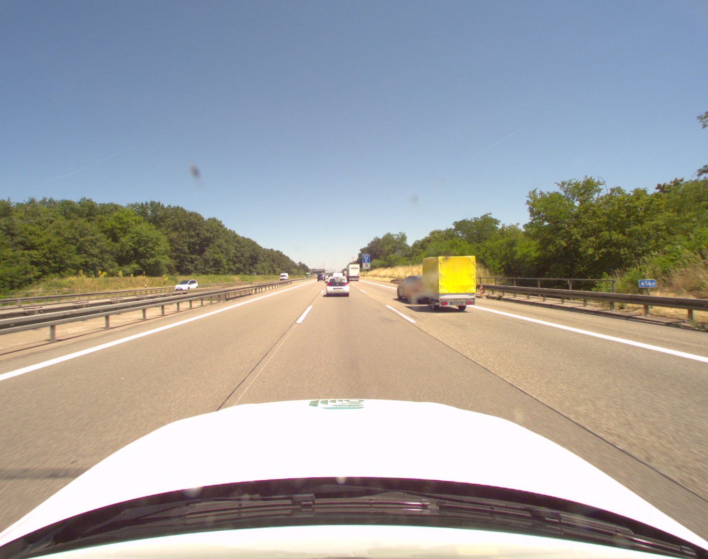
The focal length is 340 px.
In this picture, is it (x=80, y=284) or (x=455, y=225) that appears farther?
(x=455, y=225)

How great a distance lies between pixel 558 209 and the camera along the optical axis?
31.8m

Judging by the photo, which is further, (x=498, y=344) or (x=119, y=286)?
(x=119, y=286)

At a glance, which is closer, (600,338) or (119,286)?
(600,338)

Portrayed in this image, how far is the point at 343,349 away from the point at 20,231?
61.6 meters

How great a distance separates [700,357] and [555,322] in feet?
13.5

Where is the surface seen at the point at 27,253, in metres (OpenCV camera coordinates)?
(-47.19, -3.70, 45.71)

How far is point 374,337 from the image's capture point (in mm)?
8499

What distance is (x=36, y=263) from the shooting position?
50061mm

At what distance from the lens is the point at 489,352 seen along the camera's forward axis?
6789 mm

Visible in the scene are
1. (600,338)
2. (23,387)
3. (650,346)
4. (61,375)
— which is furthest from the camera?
(600,338)

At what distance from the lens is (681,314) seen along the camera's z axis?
36.1 ft

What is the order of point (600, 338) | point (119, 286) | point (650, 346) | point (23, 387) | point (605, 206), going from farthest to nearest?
point (119, 286), point (605, 206), point (600, 338), point (650, 346), point (23, 387)

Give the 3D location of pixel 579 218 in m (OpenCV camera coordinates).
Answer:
(20.95, -5.70, 33.15)

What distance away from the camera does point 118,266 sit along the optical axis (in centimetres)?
6444

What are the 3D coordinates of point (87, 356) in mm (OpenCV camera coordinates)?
(-5226, 1483, 6327)

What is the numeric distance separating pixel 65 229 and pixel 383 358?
66.8 metres

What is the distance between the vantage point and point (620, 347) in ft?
23.9

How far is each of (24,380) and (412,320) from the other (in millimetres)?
9688

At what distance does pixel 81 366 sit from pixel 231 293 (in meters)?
16.7

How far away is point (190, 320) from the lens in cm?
1168

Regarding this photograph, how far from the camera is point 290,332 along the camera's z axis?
9.05 meters

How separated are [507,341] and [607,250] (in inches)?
1042
